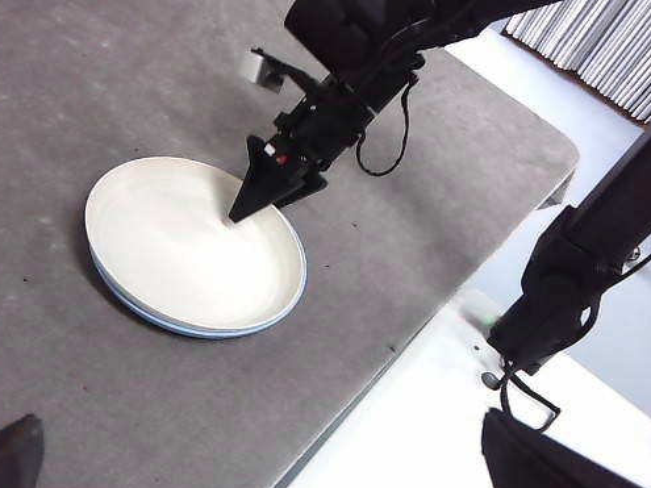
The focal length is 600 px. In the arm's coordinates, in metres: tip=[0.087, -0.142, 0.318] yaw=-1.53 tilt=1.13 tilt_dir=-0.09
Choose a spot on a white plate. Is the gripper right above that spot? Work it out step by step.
White plate: at (207, 276)
Spot straight below the gripper: below the picture
Gap right in the picture: about 0.022 m
Gap up in the picture: about 0.313 m
Picture right, in the arm's axes = (cos(yaw), sin(yaw)) = (cos(-1.53), sin(-1.53)) = (0.041, -0.999)
Picture up, in the arm's axes = (-sin(yaw), cos(yaw)) = (0.999, 0.041)
Move = gap right * picture right + gap up * picture up = 0.022 * (0.041, -0.999) + 0.313 * (0.999, 0.041) = (0.314, -0.009) m
Target = tip + move = (0.087, -0.142) + (0.314, -0.009) = (0.401, -0.151) m
Distance to move = sqrt(0.314^2 + (-0.009)^2) = 0.314 m
Lined up (within 0.02 m)? 0.314 >= 0.02, so no
